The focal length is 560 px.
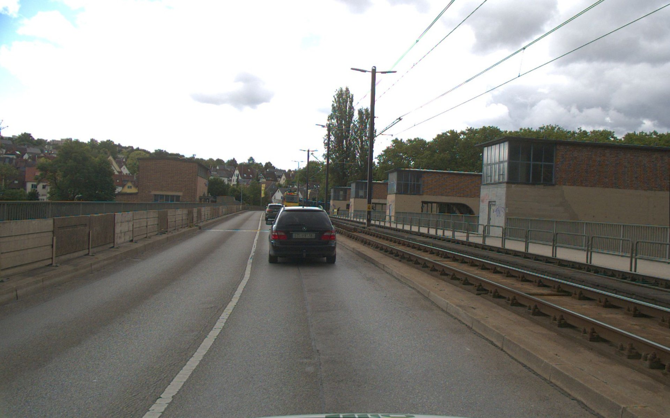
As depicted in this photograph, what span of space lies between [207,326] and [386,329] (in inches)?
89.4

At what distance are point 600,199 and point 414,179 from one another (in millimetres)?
27747

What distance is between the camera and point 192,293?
982 centimetres

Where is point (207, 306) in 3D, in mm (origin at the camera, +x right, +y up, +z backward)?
(-2015, -1452, -8517)

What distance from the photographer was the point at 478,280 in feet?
34.8

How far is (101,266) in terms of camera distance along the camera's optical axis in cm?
1243

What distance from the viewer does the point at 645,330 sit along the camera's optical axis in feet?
23.2

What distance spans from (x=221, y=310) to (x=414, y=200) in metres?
51.8

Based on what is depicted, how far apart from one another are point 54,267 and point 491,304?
27.0 feet

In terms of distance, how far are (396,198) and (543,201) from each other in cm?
2739

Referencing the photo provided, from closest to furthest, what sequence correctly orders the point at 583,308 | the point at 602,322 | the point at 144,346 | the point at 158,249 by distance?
the point at 144,346
the point at 602,322
the point at 583,308
the point at 158,249

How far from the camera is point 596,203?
32339 mm

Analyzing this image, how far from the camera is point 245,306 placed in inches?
334

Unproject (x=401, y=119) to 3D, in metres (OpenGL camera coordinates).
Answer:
(3.79, 5.16, -35.26)

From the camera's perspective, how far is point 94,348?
606cm

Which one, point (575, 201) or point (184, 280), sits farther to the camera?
point (575, 201)

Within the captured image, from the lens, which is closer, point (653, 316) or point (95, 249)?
point (653, 316)

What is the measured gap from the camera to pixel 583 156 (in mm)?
32299

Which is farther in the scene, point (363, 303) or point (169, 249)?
point (169, 249)

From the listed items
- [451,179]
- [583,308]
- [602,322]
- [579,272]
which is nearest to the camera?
[602,322]

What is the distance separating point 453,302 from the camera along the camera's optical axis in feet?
27.4

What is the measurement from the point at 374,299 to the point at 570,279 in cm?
453

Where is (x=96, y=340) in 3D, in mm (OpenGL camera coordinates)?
(-2744, -1453, -6346)
